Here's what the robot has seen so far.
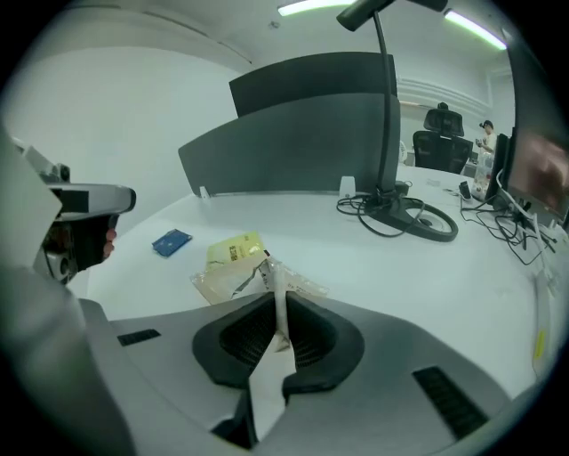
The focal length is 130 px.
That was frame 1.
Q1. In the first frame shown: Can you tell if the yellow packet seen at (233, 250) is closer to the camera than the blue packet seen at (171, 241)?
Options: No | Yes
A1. Yes

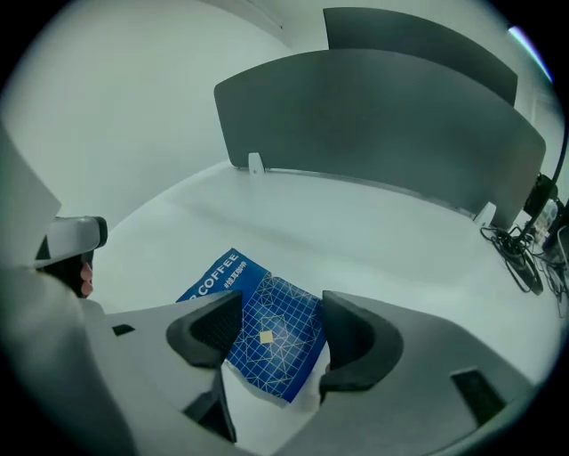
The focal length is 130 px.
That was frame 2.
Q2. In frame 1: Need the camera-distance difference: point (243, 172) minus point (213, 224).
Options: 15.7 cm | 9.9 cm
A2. 9.9 cm

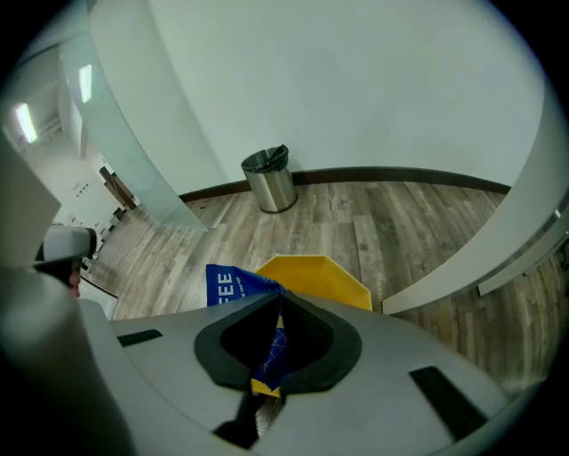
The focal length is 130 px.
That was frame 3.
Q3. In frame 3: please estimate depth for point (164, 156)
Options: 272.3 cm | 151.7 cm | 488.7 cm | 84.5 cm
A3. 84.5 cm

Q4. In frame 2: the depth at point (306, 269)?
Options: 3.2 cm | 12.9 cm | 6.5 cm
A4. 12.9 cm

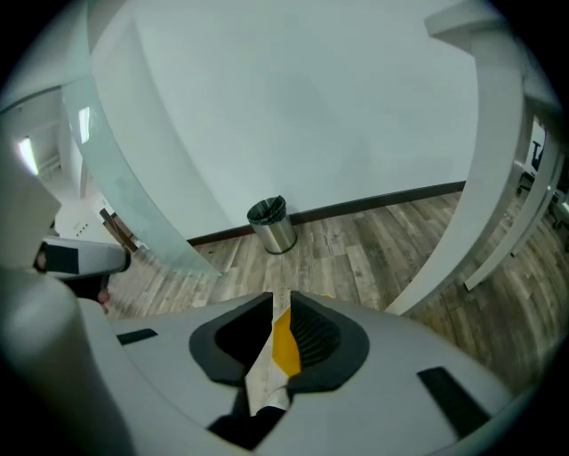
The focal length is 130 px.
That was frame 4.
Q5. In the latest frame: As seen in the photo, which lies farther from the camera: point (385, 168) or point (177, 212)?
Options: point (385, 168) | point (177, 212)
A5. point (177, 212)

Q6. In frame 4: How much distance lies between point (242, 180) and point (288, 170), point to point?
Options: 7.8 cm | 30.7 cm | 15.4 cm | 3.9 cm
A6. 30.7 cm

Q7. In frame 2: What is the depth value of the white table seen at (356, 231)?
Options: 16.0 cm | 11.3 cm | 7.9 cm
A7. 16.0 cm

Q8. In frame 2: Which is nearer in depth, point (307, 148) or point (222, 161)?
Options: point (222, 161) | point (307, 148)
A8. point (307, 148)

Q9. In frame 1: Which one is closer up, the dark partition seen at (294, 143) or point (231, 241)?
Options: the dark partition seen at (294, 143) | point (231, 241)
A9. point (231, 241)

